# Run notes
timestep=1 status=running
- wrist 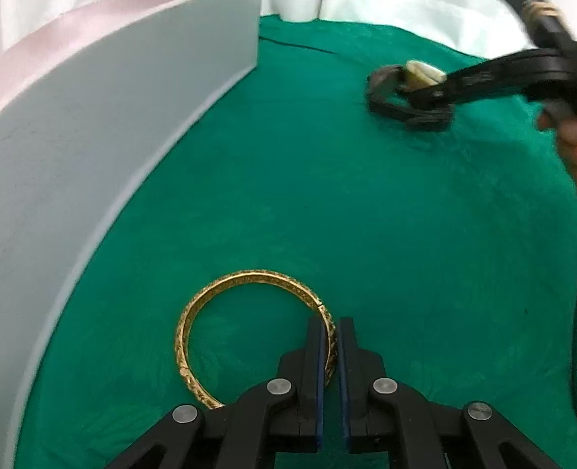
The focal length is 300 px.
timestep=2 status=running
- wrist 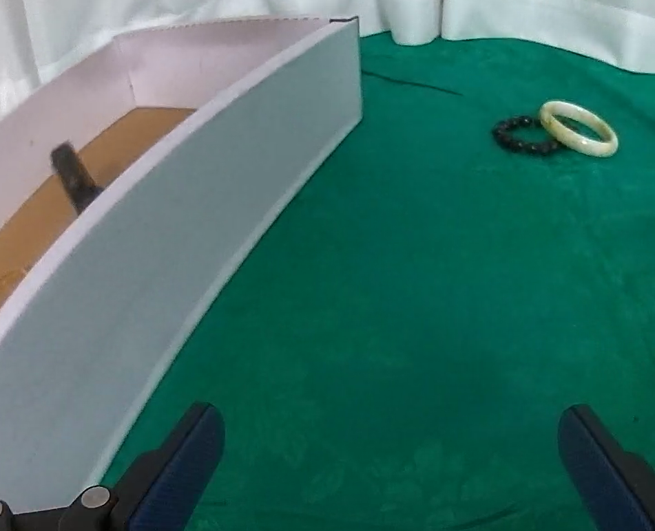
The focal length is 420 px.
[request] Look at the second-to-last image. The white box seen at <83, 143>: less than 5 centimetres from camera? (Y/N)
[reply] N
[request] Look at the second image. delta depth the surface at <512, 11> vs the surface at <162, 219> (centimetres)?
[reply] 28.1 centimetres
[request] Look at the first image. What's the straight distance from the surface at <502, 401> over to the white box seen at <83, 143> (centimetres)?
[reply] 22.9 centimetres
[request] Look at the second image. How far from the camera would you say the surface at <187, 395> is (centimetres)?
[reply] 20.5 centimetres
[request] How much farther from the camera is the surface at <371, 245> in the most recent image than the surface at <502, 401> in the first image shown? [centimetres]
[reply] 16.6 centimetres
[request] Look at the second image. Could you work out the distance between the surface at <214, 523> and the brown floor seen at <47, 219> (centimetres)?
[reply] 32.6 centimetres
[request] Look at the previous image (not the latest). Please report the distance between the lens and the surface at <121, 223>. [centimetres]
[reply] 15.7 centimetres
